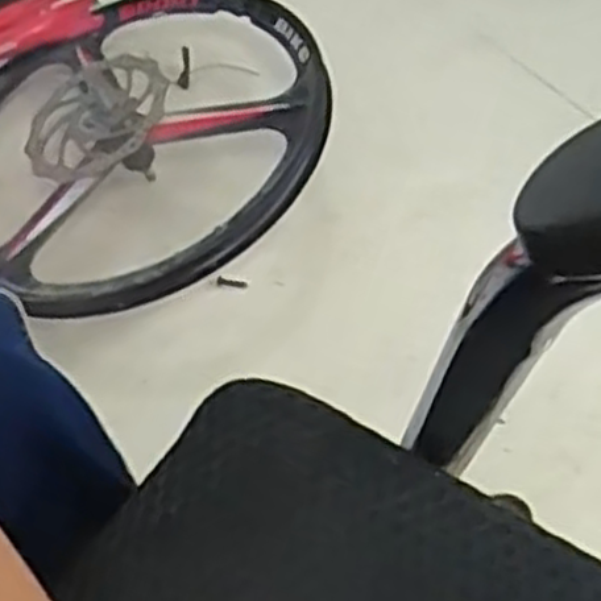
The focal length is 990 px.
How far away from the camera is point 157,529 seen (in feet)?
1.16

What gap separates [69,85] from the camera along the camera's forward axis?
3.445ft

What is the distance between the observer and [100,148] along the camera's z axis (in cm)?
93.3

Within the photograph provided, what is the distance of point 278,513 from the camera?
0.35 meters

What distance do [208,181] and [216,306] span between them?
0.590 feet

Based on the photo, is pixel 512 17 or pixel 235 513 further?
pixel 512 17

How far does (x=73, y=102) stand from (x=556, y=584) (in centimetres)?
78.9

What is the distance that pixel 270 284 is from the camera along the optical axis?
98.0 cm

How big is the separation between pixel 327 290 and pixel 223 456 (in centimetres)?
61.1

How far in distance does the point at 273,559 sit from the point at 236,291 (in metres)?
0.64

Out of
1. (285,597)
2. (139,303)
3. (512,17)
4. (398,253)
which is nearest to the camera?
(285,597)

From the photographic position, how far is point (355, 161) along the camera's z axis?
1032 mm

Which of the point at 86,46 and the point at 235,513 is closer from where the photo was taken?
the point at 235,513

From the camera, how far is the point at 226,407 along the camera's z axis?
385mm

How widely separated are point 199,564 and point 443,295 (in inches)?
25.49

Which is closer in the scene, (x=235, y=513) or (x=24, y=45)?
(x=235, y=513)

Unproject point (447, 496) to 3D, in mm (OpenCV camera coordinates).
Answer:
(53, 70, 355)

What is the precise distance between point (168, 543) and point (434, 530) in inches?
3.63

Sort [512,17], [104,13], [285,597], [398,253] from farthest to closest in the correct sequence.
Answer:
[512,17]
[104,13]
[398,253]
[285,597]

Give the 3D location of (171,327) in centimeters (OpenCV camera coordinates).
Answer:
(-12.9, 2.7, 101.2)

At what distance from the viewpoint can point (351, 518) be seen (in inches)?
13.72

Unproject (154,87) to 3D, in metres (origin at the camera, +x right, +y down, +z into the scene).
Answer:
(-0.137, -0.200, 0.936)

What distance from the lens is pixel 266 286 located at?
3.211ft
